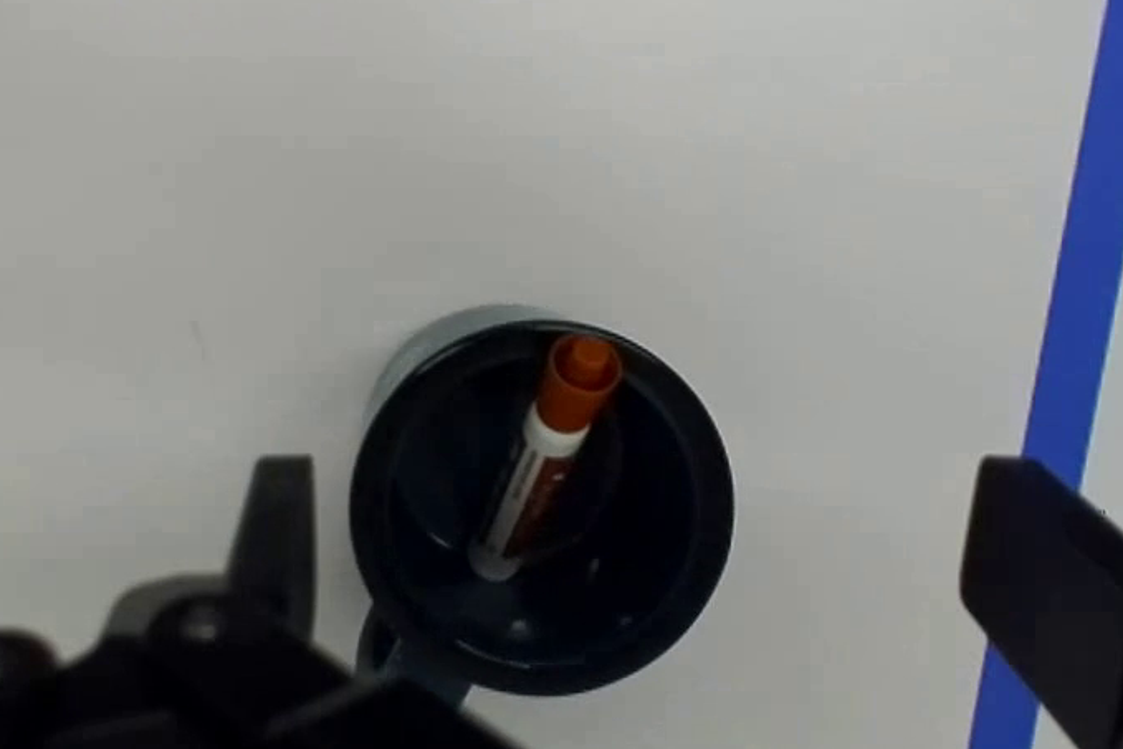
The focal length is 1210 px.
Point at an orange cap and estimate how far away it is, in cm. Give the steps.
Pixel: (579, 379)
Endpoints: (566, 432), (594, 337)
Size in pixels = √((594 - 566)² + (432 - 337)²) = 99 px
Actual size ≈ 2.5 cm
Depth = focal length × actual size / size in pixels = 1210 × 2.5 / 99 = 30.6 cm
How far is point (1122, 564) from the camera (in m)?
0.127
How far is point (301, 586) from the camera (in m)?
0.135
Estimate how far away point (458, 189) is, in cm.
40.1
